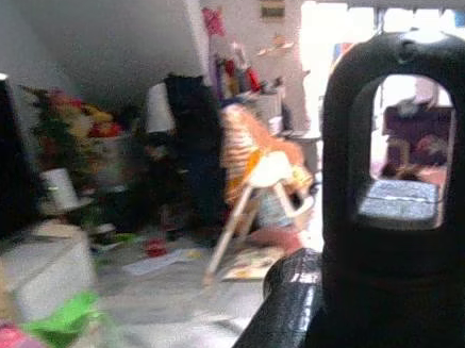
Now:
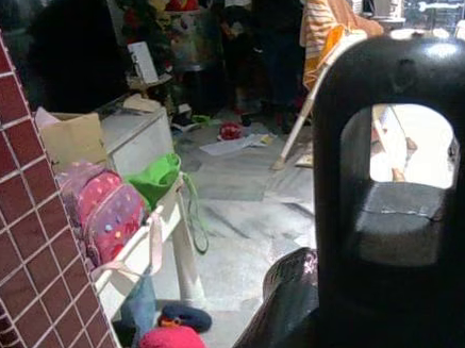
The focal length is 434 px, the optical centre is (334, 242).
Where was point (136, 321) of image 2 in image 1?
out of view
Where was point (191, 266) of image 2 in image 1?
out of view
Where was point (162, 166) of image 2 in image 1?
[74, 309]
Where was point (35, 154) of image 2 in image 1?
out of view
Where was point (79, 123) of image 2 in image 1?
out of view
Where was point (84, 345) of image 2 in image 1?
out of view
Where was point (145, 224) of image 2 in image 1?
out of view
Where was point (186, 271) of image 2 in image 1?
out of view
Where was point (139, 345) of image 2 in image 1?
out of view
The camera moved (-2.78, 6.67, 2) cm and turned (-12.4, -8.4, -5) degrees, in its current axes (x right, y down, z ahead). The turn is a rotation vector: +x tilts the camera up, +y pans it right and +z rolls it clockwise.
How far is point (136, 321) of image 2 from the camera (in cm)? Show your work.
In image 1: out of view, so can't triangulate
Depth by eye ~ 110.1 cm
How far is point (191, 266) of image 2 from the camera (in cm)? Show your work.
In image 1: out of view, so can't triangulate
Depth by eye ~ 119.6 cm
